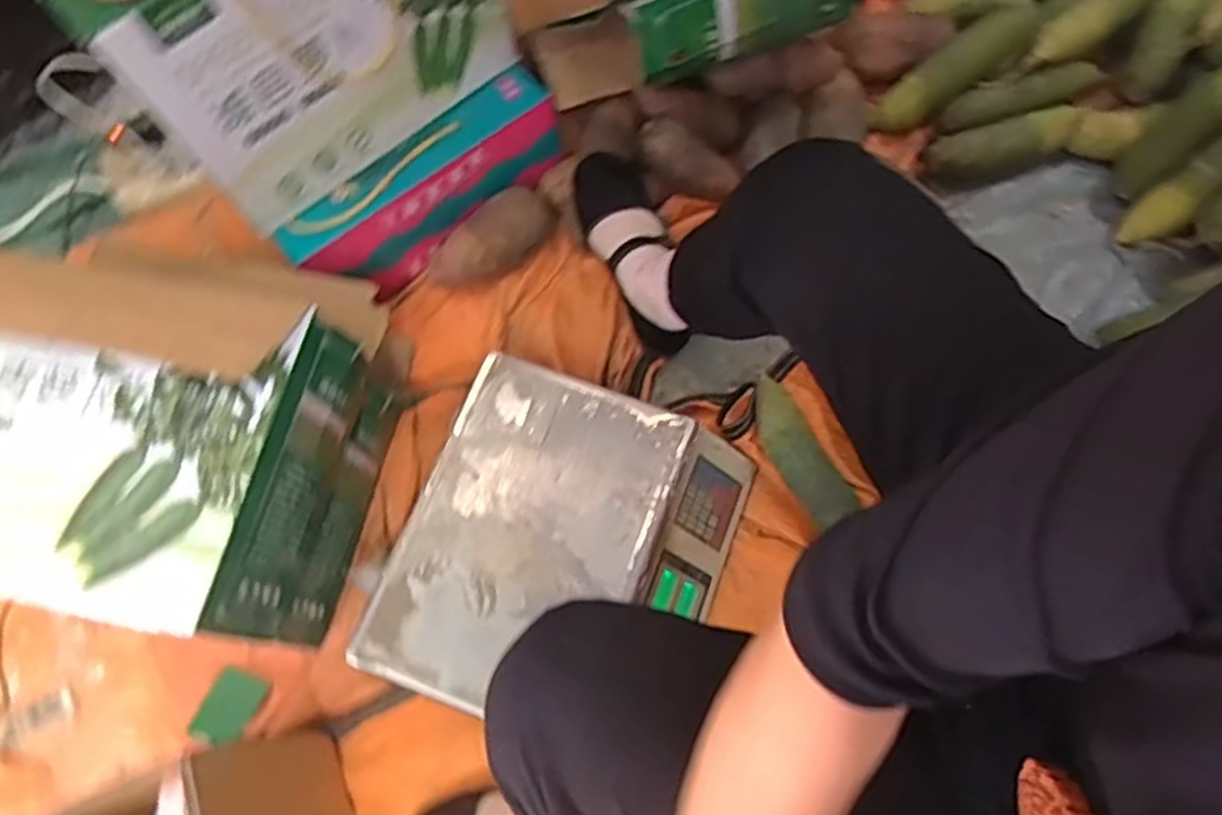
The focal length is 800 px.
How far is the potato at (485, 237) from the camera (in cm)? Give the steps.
Opposite edges: (439, 286), (545, 197)
Physical span ≈ 16.0 cm
Span in the image = sqrt((545 - 439)^2 + (286 - 197)^2) = 138 px
Depth = focal length * physical span / span in the image = 800 * 16.0 / 138 = 92.8 cm
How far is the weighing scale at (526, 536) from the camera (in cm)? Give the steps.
Opposite edges: (614, 391), (477, 718)
Physical span ≈ 35.3 cm
Span in the image = sqrt((614 - 477)^2 + (718 - 391)^2) = 355 px
Depth = focal length * physical span / span in the image = 800 * 35.3 / 355 = 79.5 cm
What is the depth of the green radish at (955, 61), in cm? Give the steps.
Opposite edges: (873, 129), (1039, 8)
Physical span ≈ 24.8 cm
Span in the image = sqrt((1039 - 873)^2 + (129 - 8)^2) = 205 px
Depth = focal length * physical span / span in the image = 800 * 24.8 / 205 = 96.8 cm
